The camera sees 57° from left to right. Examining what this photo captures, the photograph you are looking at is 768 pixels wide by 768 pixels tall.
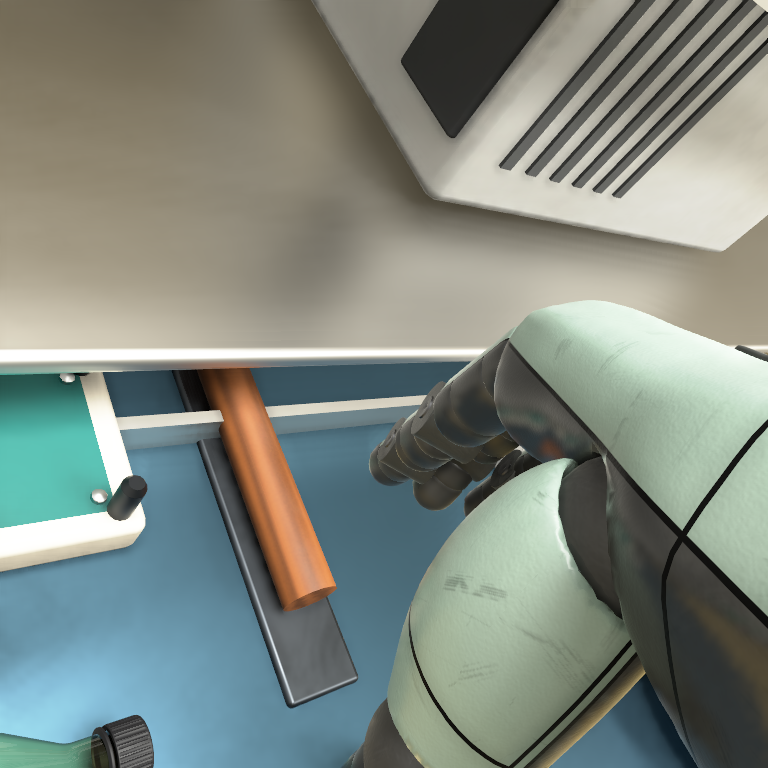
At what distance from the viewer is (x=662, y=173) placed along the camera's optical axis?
0.809m

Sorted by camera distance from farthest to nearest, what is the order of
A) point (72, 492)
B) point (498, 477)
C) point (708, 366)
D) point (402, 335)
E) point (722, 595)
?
point (402, 335)
point (72, 492)
point (498, 477)
point (708, 366)
point (722, 595)

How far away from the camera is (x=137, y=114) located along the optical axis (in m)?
0.546

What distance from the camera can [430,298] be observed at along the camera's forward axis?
2.038 feet

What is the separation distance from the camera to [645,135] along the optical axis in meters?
0.727

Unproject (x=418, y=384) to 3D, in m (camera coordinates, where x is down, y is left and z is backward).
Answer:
(0.001, -0.036, -0.740)

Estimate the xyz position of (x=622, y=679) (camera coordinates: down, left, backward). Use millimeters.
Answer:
(36, -29, -87)

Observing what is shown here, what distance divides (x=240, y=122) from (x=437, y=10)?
0.677ft

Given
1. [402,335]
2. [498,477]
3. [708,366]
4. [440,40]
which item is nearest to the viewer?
[708,366]

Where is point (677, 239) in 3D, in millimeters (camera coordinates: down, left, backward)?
(-200, -406, -981)

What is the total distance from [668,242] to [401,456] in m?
0.904

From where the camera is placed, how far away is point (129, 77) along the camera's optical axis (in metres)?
0.568

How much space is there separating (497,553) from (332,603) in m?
0.467

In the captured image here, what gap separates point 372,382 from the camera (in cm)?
70.2

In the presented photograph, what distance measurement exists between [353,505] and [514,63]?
1.289 feet

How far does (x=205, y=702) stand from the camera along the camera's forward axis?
44.0 centimetres

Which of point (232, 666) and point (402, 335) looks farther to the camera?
point (402, 335)

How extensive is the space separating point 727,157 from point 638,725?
636 millimetres

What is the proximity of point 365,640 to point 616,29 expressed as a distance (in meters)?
0.521

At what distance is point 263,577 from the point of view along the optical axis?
506 mm

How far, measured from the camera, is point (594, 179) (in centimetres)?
76.0

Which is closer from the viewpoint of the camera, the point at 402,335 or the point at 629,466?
the point at 629,466

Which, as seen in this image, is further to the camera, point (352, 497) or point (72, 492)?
point (352, 497)
